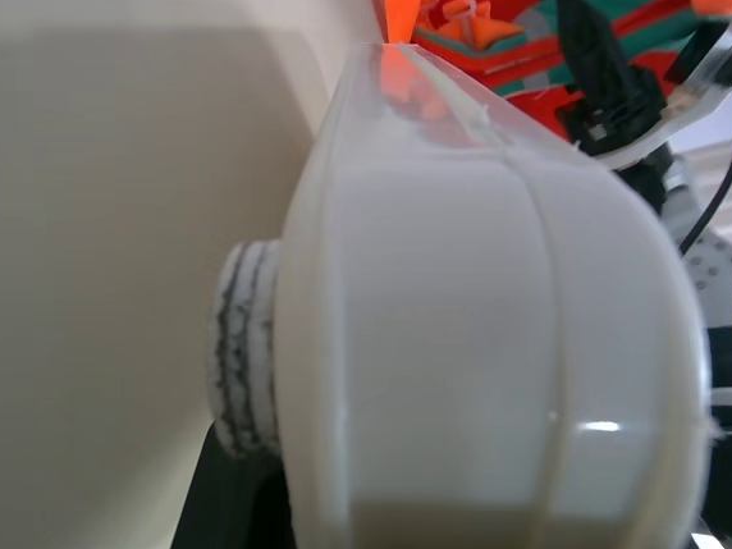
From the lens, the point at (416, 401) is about 6 centimetres away.
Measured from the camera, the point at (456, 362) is 6 centimetres away.
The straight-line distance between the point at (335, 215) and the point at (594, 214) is 4 centimetres.
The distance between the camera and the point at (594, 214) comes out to 7 centimetres.
